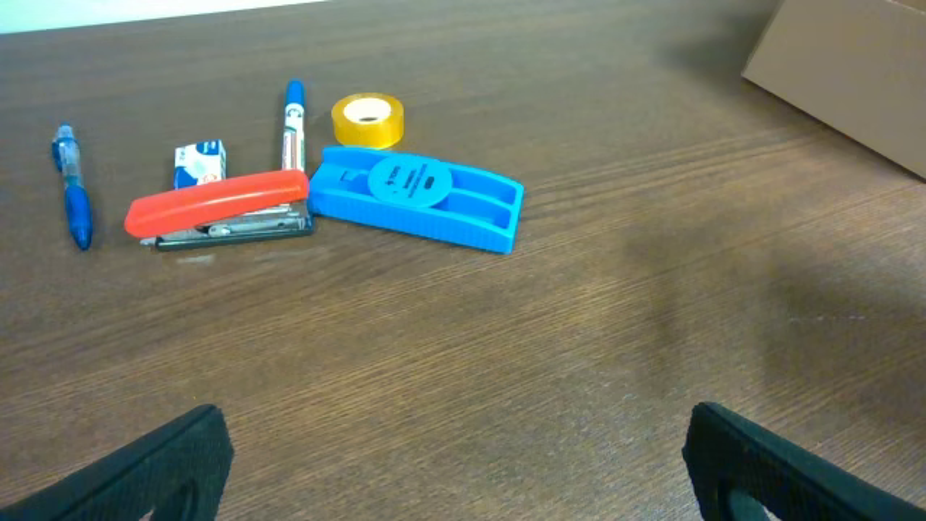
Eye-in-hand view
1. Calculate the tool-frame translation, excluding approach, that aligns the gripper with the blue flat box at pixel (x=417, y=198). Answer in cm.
Shift 2.9 centimeters to the left and 2.1 centimeters down.
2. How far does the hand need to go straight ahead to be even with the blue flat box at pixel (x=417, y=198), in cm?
That'd be 20.7 centimeters.
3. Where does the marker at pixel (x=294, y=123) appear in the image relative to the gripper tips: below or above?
In the image, the marker at pixel (x=294, y=123) is above the gripper tips.
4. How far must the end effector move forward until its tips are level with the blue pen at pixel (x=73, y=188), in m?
Looks like 0.219 meters.
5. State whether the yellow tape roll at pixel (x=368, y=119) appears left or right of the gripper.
Left, no doubt.
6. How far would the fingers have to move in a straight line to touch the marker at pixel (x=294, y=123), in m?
0.320 meters in a straight line.
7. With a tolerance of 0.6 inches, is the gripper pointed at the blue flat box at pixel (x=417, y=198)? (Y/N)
N
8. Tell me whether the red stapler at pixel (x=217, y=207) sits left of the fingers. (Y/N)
Y
